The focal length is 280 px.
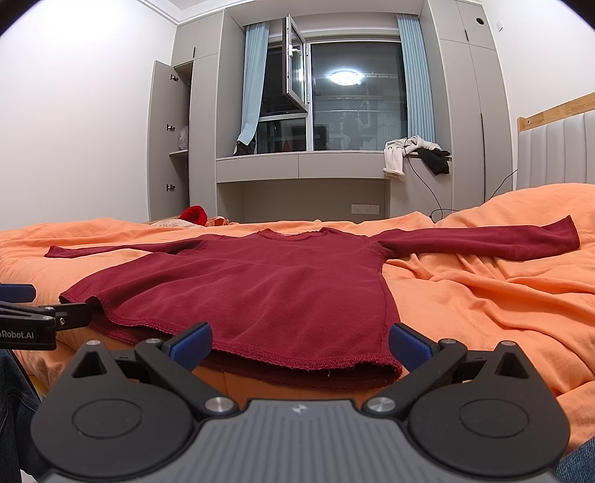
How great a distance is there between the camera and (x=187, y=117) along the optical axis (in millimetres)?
2329

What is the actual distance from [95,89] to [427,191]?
2519 millimetres

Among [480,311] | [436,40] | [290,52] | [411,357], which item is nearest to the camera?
[411,357]

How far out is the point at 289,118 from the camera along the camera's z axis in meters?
2.542

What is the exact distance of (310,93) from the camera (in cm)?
240.8

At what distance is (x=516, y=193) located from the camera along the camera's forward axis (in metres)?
0.528

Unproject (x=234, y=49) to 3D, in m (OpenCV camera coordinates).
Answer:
(-0.632, -2.004, 2.036)

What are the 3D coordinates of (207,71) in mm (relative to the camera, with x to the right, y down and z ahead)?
(-808, -1623, 1898)

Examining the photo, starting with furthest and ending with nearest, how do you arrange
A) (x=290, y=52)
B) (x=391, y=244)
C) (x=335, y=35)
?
(x=335, y=35), (x=290, y=52), (x=391, y=244)

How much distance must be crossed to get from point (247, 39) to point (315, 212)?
1996 millimetres

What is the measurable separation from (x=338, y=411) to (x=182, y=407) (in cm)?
3.6

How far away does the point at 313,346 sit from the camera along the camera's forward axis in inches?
8.07

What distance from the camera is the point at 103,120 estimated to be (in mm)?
1433

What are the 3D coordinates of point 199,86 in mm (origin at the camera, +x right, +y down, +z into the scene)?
(-872, -1496, 1944)

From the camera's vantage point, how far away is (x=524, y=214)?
1.484 feet

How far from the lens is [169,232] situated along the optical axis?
30.34 inches

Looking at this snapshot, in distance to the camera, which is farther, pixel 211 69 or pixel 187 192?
pixel 187 192

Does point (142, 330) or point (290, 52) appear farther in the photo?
point (290, 52)

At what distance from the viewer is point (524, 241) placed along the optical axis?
405 millimetres

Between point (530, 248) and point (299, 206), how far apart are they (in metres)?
2.242

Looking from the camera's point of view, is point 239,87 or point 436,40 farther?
point 239,87

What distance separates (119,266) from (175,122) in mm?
2417

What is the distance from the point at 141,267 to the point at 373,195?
2270 millimetres
